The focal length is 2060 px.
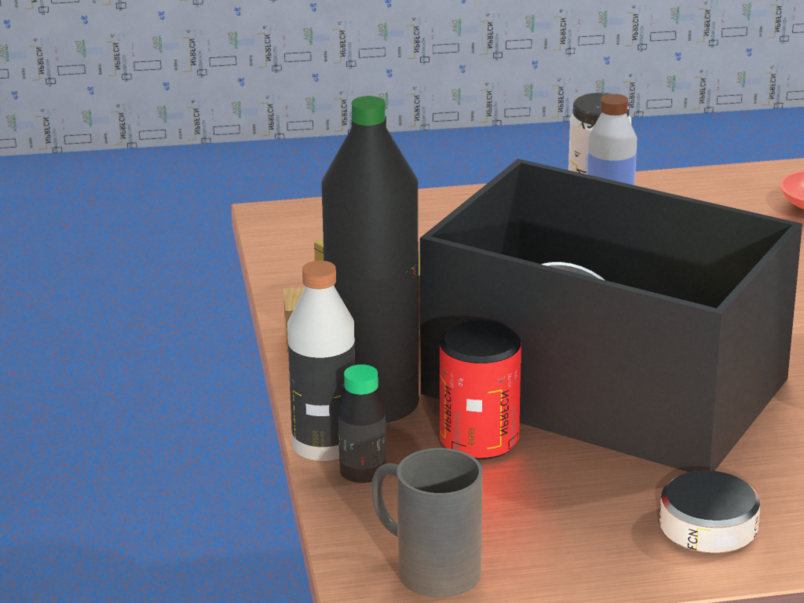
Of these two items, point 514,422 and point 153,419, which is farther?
point 153,419

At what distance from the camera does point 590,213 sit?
204.1 cm

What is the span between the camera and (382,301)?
188.7 centimetres

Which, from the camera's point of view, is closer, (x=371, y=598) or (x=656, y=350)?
(x=371, y=598)

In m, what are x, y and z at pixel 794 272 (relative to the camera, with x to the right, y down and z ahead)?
(0.371, -0.027, 1.948)

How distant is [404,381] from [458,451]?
0.233 meters

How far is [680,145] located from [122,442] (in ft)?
5.095

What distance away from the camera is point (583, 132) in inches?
91.86

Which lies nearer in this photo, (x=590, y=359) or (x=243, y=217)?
(x=590, y=359)

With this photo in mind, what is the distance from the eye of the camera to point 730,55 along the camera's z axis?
14.607ft

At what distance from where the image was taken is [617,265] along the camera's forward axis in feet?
6.729

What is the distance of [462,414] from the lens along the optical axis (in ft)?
6.134

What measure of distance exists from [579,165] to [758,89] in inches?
88.28

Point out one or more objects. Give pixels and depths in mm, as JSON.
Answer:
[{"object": "bottle", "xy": [361, 425], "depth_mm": 1832}]

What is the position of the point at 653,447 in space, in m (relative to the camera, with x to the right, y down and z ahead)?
(0.230, 0.133, 1.881)

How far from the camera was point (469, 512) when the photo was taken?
66.20 inches

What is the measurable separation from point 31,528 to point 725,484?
63.30 inches

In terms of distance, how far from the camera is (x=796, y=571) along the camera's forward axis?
1738mm
